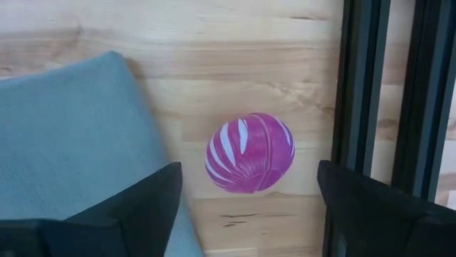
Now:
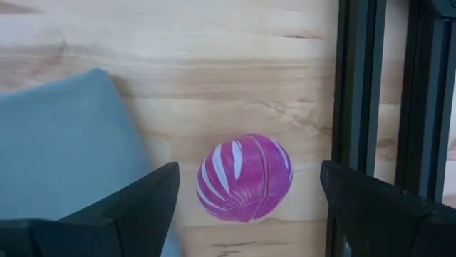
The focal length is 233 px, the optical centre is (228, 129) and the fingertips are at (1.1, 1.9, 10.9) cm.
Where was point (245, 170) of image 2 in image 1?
[250, 146]
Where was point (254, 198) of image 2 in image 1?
[258, 171]
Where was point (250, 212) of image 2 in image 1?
[254, 184]
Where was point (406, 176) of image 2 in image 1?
[405, 156]
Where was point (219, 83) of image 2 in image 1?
[226, 64]
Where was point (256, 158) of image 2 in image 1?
[261, 135]
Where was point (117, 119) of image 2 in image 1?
[132, 99]
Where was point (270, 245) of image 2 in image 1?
[274, 217]
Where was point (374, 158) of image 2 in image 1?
[373, 141]
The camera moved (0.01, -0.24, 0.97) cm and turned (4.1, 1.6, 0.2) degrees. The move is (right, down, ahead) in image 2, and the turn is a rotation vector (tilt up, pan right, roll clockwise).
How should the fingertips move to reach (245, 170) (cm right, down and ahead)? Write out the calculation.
Match in image 1: (250, 146)
Lens distortion: small
Corrected for the turn = (250, 146) rotated by (-4.1, -1.6, -0.2) degrees = (244, 163)
Parallax in y = 163 − 170 = -7 px, too small to triangulate
Depth by eye ≈ 11.6 cm
Right of the camera = (x − centre x) × depth / focal length = (245 − 228) × 11.6 / 233 = 0.8 cm
Down from the camera = (y − centre y) × depth / focal length = (170 − 129) × 11.6 / 233 = 2.0 cm
Offset = (right, down, depth) − fingertips = (0.8, 2.0, 11.6) − (1.1, 1.9, 10.9) = (-0.3, 0.1, 0.7) cm
Between the fingers? maybe
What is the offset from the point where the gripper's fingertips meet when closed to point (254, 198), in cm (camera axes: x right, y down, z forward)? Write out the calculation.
Match in image 1: (258, 171)
Lens distortion: small
Corrected for the turn = (258, 171) rotated by (-4.1, -1.6, -0.2) degrees = (252, 188)
Parallax in y = 188 − 198 = -10 px
Pixels from centre = 188 − 129 = 59 px
Depth = (focal length × move down − pixels from centre × move ahead) / parallax = (233 × (-0.24) − 59 × 0.97) / (-10) = (-55.92 − 57.23) / (-10) = -113.15 / (-10) = 11.3 cm
Right of the camera = (x − centre x) × depth / focal length = (254 − 228) × 11.3 / 233 = 1.3 cm
Down from the camera = (y − centre y) × depth / focal length = (198 − 129) × 11.3 / 233 = 3.3 cm
Offset = (right, down, depth) − fingertips = (1.3, 3.3, 11.3) − (1.1, 1.9, 10.9) = (0.2, 1.4, 0.4) cm
Between the fingers? maybe
